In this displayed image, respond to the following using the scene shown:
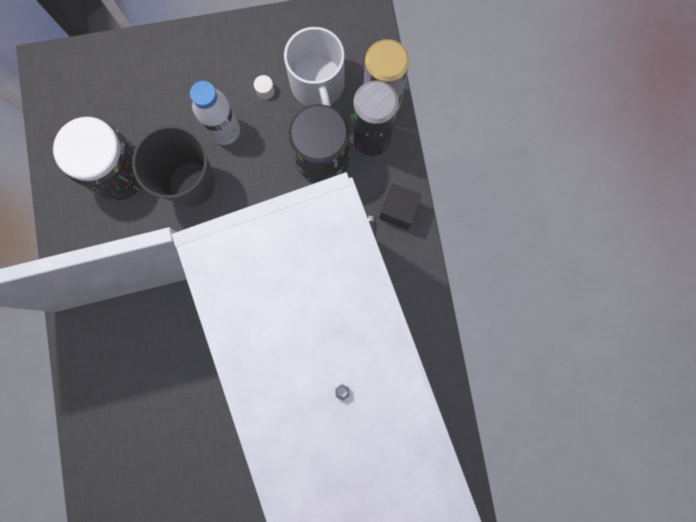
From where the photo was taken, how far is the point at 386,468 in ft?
1.801

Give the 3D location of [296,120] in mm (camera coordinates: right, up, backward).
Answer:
(-63, 170, -728)

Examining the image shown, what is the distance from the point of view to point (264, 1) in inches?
72.41

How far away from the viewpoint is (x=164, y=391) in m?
0.793

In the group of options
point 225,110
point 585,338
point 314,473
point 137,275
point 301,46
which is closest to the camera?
point 314,473

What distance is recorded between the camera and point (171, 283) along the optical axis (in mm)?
809

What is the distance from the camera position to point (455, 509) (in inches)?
21.42

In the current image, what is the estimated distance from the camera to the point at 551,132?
178.1 cm

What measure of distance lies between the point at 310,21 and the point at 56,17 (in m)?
1.161

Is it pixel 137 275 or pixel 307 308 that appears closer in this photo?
pixel 307 308

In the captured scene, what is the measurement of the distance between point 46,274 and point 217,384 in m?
0.285

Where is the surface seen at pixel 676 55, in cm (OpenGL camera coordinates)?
(99.4, 62.2, -181.3)

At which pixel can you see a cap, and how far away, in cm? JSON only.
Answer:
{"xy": [264, 87], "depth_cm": 82.5}

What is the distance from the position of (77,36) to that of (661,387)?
1.654 metres

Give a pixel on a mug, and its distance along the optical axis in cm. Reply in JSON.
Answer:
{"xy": [315, 64], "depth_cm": 85.0}

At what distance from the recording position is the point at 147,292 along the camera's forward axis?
2.660 ft

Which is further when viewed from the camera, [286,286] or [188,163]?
[188,163]

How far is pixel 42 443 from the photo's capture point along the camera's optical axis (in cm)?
166.3

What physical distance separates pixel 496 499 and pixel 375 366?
1272mm
